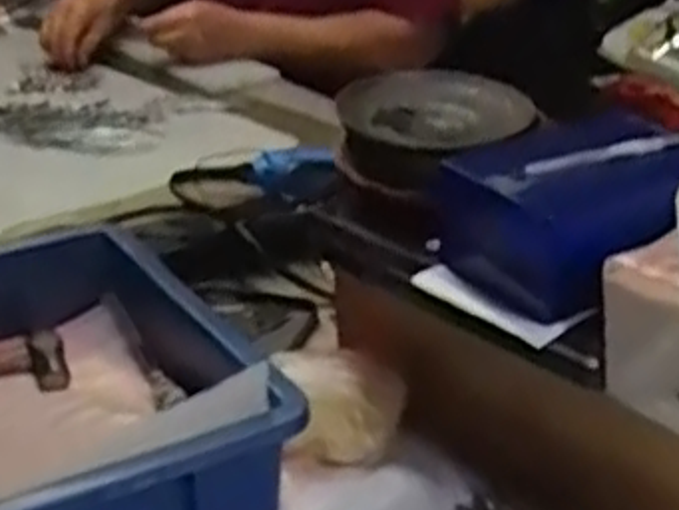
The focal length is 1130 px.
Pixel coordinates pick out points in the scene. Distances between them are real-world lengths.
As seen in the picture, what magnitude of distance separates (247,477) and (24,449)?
204mm

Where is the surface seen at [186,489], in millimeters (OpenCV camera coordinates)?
(-76, 116, 569)

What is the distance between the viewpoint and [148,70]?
1.440 meters

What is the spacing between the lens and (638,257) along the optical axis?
1.703 feet

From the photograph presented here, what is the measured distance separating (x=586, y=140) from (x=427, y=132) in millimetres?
133

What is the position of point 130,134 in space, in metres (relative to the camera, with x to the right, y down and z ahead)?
(-0.216, -0.125, 1.198)

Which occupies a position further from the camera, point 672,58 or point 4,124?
point 672,58

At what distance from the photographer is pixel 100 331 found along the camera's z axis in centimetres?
79.1

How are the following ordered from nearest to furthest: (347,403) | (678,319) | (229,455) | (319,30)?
1. (678,319)
2. (229,455)
3. (347,403)
4. (319,30)

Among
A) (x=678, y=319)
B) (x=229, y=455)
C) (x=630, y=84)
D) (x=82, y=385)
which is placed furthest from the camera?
(x=630, y=84)

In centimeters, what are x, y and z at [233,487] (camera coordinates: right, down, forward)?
(-5.5, 12.2, 59.8)

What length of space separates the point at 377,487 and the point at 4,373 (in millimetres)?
272

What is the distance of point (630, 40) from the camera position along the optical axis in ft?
5.689

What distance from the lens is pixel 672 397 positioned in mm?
517

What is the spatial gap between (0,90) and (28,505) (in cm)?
86.0

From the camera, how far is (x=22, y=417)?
2.426 feet

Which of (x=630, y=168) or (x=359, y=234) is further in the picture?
(x=359, y=234)

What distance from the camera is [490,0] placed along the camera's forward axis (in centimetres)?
211.2

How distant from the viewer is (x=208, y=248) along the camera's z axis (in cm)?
88.4

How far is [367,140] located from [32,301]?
278mm

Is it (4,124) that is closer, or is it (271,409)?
(271,409)

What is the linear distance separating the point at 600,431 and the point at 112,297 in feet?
1.186

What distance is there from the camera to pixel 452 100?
0.728 m
